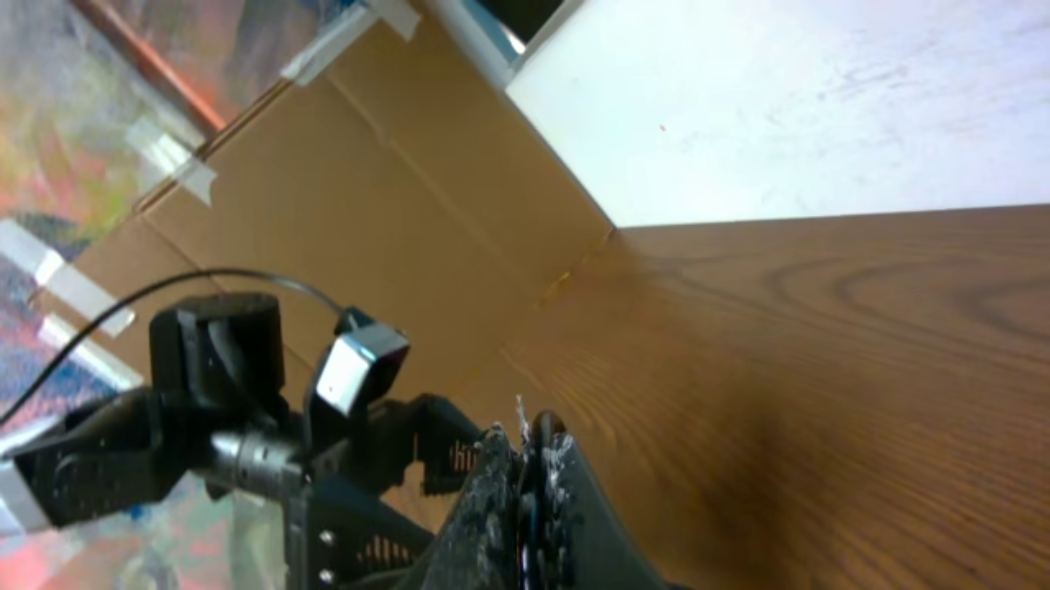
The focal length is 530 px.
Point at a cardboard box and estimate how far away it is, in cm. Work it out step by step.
Pixel: (399, 197)
Opposite edges: (238, 122), (463, 378)
Size in pixels = sqrt((463 - 238)^2 + (378 - 122)^2) = 341 px
Real size: about 59.3 cm
Distance from the camera = focal length * real size / size in pixels = 530 * 59.3 / 341 = 92.2 cm
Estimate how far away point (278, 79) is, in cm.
89.8
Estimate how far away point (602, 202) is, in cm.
103.9
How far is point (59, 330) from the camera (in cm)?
83.8
